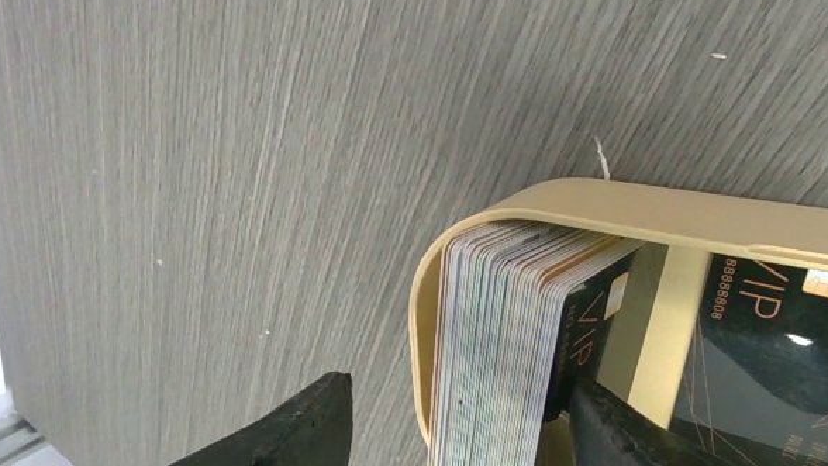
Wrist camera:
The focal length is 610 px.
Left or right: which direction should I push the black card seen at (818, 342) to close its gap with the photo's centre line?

left

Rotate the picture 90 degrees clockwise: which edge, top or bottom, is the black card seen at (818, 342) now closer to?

bottom

